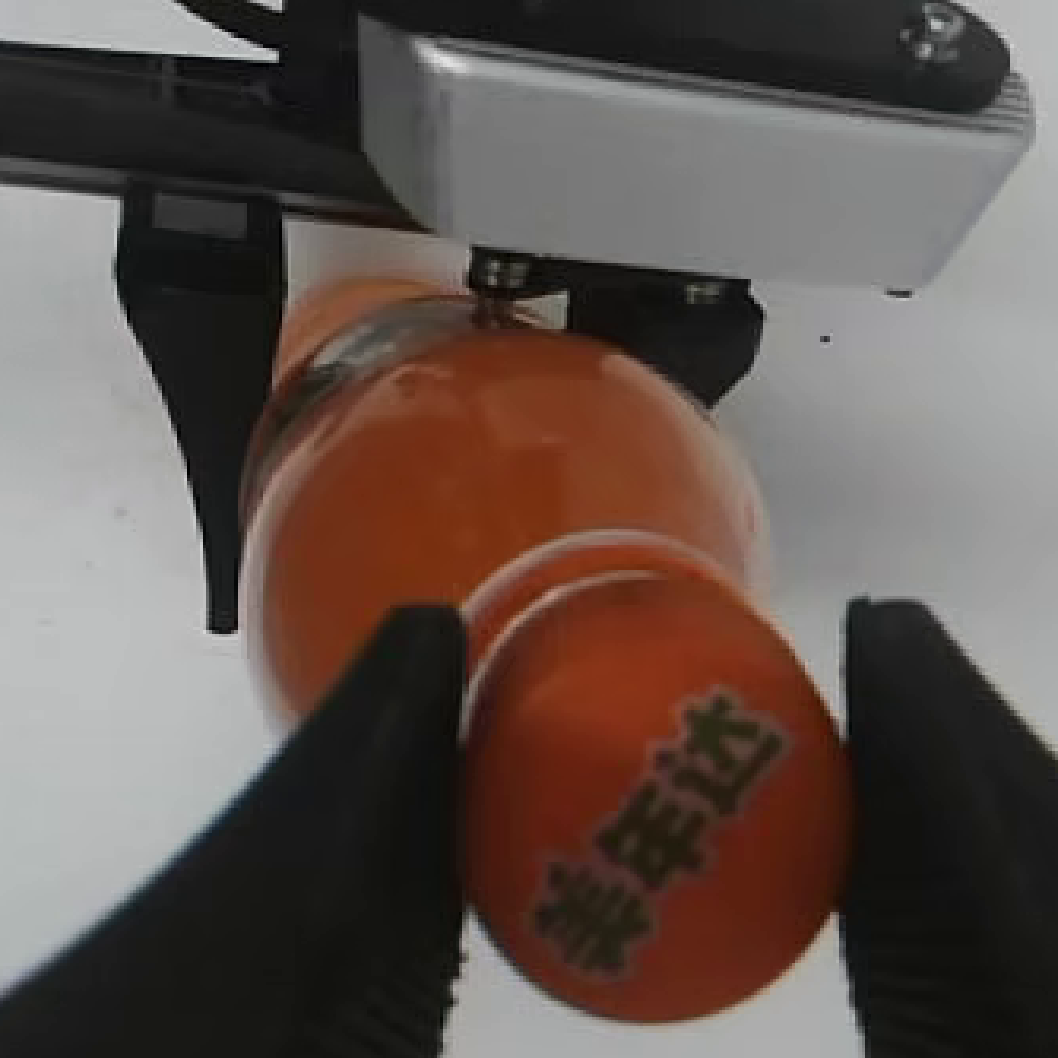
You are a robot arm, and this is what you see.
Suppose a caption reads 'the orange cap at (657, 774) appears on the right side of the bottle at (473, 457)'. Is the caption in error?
no

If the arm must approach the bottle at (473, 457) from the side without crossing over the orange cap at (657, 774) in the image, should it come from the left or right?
left

